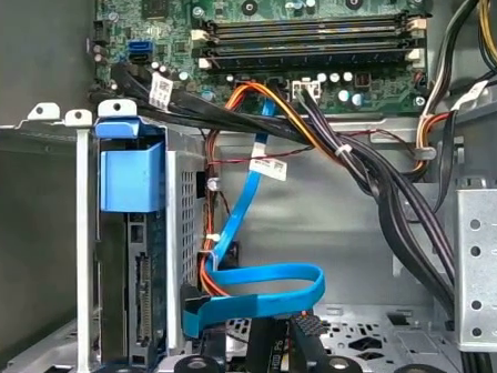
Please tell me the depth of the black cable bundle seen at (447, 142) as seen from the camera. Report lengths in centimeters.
24.1 centimeters

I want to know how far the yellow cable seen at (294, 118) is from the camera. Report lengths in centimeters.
26.5 centimeters

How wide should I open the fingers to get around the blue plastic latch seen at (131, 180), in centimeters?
2.6 centimeters

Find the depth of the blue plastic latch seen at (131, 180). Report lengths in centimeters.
18.8 centimeters

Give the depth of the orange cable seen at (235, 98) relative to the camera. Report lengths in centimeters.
28.7 centimeters

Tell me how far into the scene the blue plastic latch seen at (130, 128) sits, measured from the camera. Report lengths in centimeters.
18.5 centimeters

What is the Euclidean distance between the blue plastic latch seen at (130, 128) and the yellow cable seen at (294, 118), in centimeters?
11.5 centimeters

